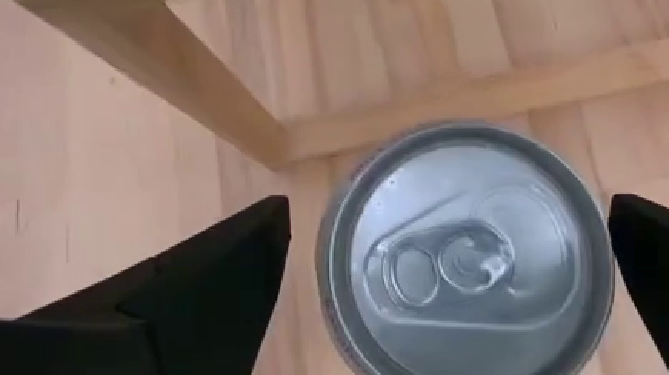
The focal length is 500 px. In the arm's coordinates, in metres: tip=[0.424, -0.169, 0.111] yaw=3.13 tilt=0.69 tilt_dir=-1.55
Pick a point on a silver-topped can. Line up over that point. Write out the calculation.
Silver-topped can: at (465, 263)
Spot straight below the gripper: (456, 210)
Gap right in the picture ≈ 0.001 m
Gap up in the picture ≈ -0.011 m
Picture right, in the arm's axes = (cos(yaw), sin(yaw)) = (cos(3.13), sin(3.13)) = (-1.000, 0.012)
Picture up, in the arm's axes = (-sin(yaw), cos(yaw)) = (-0.012, -1.000)
Move = gap right × picture right + gap up × picture up = 0.001 × (-1.000, 0.012) + (-0.011) × (-0.012, -1.000) = (-0.001, 0.011) m
Target = tip + move = (0.424, -0.169) + (-0.001, 0.011) = (0.423, -0.158) m
Length of the move = √((-0.001)² + 0.011²) = 0.011 m
Lined up before the move (within 0.02 m)? 0.011 < 0.02, so yes
